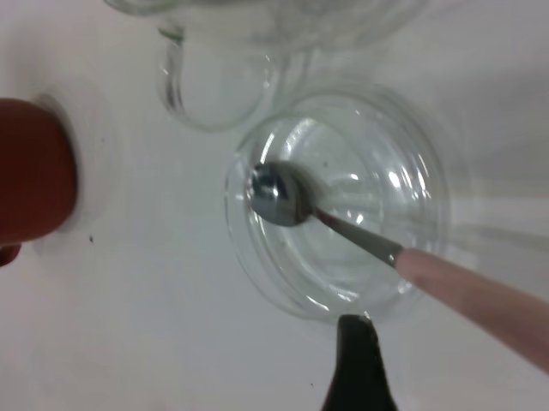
how far away is pixel (306, 256) from the camera in this shot
Measure in centimeters. Use a full sentence.
Looking through the camera, pixel (306, 256) is about 21.6cm away.
Tell me how far into the scene pixel (84, 74) sits, measured from the camera. Measure in centimeters. Use a full sentence.
From the lens, pixel (84, 74) is about 30.8cm away.
Please estimate how far pixel (248, 52) lies from pixel (147, 66). Measure in centimeters. Use a full sentence.
The direct distance between pixel (248, 52) and pixel (147, 66) works out to 7.2cm.
Is pixel (519, 205) more in the foreground than pixel (136, 113)?
yes
Please report the distance between the lens and pixel (248, 52). Measure in centimeters. Use a full sentence.
The camera is separated from pixel (248, 52) by 21.9cm.
How far off is pixel (444, 225) from whoever took this picture? Measure in centimeters. Use a full sentence.
The camera is separated from pixel (444, 225) by 17.4cm.
Roughly how far is pixel (519, 205) from pixel (306, 256) in the actual scene? Measure in centimeters. Use a full sentence.
The distance from pixel (519, 205) to pixel (306, 256) is 8.6cm.
Give an estimate of the distance between pixel (444, 225) and pixel (136, 113). Measure in centimeters. Use a full sentence.
Pixel (444, 225) and pixel (136, 113) sit about 17.6cm from each other.
